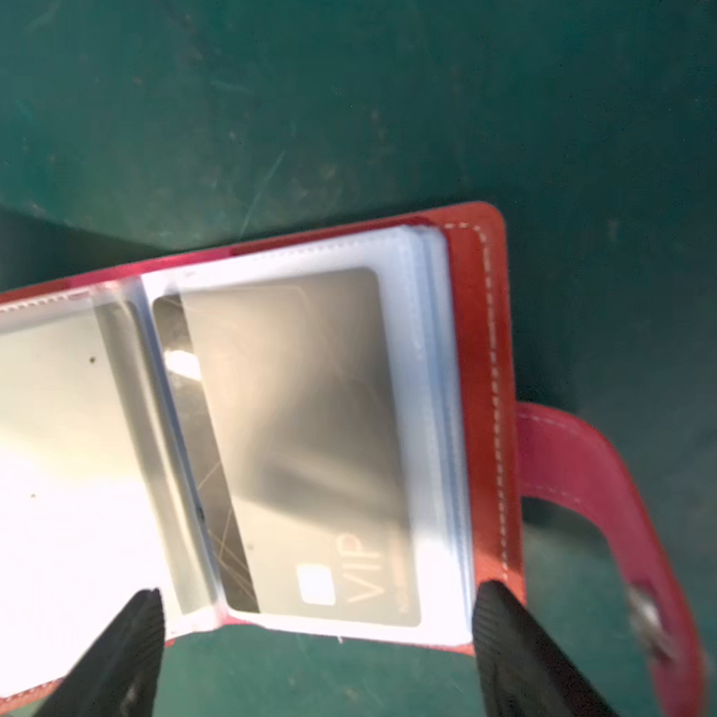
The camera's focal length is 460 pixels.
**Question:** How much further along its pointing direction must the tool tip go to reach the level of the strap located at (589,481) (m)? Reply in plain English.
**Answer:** The remaining forward travel before the fingers are even with the strap located at (589,481) is 0.015 m.

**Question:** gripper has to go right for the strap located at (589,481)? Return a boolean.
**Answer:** true

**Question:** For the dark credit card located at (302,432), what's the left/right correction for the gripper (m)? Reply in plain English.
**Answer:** To line the gripper up with the dark credit card located at (302,432), it needs to move 0.004 m to the left.

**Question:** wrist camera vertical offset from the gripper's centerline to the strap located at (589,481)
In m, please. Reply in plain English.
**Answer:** The gripper's vertical error to the strap located at (589,481), expressed in its own frame, is 0.024 m up.

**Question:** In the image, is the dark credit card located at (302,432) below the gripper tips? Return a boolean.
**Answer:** False.

